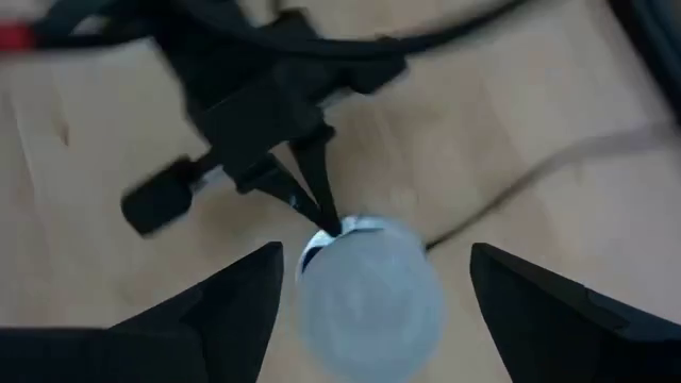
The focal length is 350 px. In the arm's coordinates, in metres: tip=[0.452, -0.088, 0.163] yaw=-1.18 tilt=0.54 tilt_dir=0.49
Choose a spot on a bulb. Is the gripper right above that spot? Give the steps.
Bulb: at (370, 300)
Spot straight below the gripper: (375, 252)
Error right in the image ≈ -0.003 m
Error up in the image ≈ -0.017 m
Image right, in the arm's axes = (cos(yaw), sin(yaw)) = (cos(-1.18), sin(-1.18)) = (0.381, -0.925)
Image up, in the arm's axes = (-sin(yaw), cos(yaw)) = (0.925, 0.381)
Move = error right × image right + error up × image up = -0.003 × (0.381, -0.925) + (-0.017) × (0.925, 0.381) = (-0.017, -0.004) m
Target = tip + move = (0.452, -0.088) + (-0.017, -0.004) = (0.435, -0.092) m
Distance to move = √((-0.017)² + (-0.004)²) = 0.017 m
Lined up (within 0.02 m)? 0.017 < 0.02, so yes
